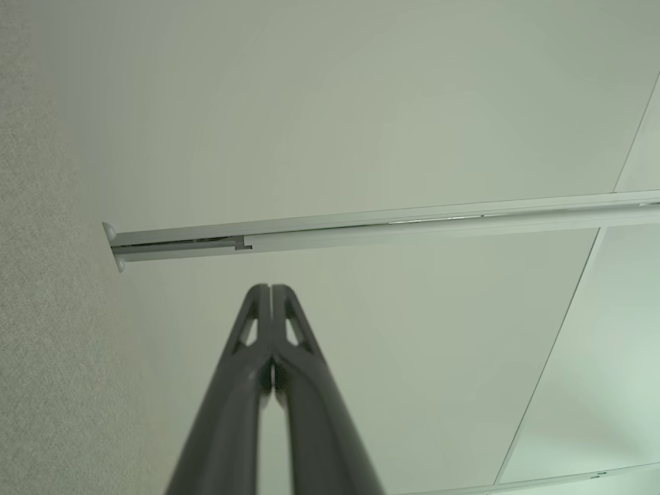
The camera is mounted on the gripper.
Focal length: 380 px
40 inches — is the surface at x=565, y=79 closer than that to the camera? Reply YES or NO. YES
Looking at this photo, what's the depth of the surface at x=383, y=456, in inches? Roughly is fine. 46 inches
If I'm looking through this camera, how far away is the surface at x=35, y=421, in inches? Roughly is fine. 8 inches
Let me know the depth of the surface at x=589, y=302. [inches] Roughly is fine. 39 inches
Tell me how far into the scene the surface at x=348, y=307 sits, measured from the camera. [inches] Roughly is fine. 34 inches
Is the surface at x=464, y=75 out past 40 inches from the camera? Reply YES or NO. NO
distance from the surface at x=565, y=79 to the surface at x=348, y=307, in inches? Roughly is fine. 23 inches
